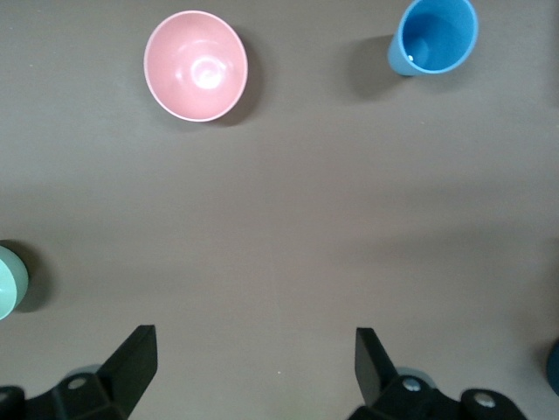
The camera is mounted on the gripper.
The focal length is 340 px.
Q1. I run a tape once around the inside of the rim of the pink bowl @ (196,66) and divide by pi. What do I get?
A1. 12.7 cm

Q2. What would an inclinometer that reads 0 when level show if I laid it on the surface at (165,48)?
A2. 53°

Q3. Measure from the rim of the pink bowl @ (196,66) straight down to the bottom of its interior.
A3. 4.4 cm

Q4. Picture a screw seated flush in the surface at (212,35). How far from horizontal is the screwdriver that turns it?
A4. 39°

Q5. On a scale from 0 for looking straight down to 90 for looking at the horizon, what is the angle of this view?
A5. 13°

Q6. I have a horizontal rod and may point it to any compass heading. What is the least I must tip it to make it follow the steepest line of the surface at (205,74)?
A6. 3°

